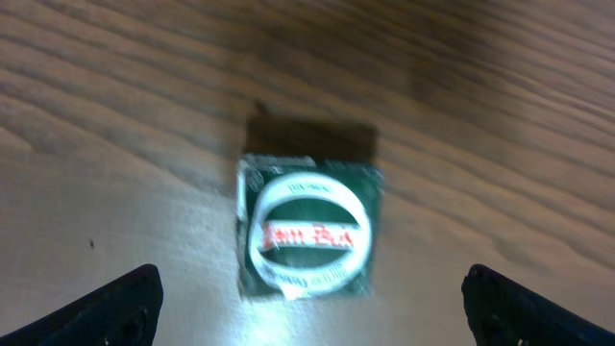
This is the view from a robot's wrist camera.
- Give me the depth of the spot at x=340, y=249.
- It's roughly 13.8cm from the lens.
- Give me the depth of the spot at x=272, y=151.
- It's roughly 15.4cm from the lens.
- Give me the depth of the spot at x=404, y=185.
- It's roughly 16.3cm from the lens.
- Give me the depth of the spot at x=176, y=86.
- It's roughly 14.5cm from the lens.
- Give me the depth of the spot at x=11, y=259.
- It's roughly 15.7cm from the lens.
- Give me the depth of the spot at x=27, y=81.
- It's roughly 14.0cm from the lens.
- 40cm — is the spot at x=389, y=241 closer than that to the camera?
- yes
